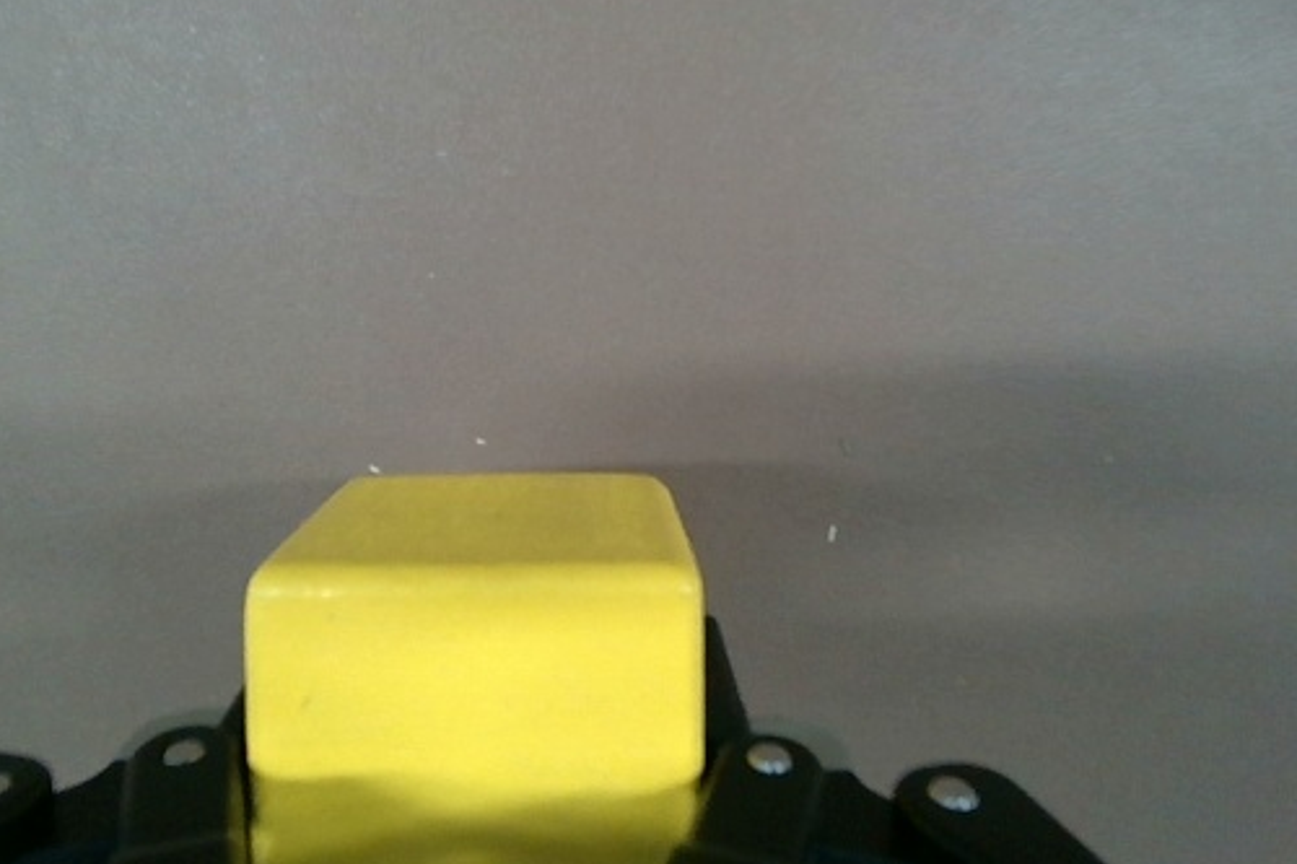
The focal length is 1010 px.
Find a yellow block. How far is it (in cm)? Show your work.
Pixel: (475, 649)
Opposite edges: (250, 699), (701, 699)
Size in the image = 701 - 250 = 451 px
True size: about 4.8 cm
Depth = focal length * true size / size in the image = 1010 * 4.8 / 451 = 10.7 cm
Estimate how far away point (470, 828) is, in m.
0.10
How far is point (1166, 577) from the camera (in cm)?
19.4
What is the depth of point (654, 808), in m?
0.10
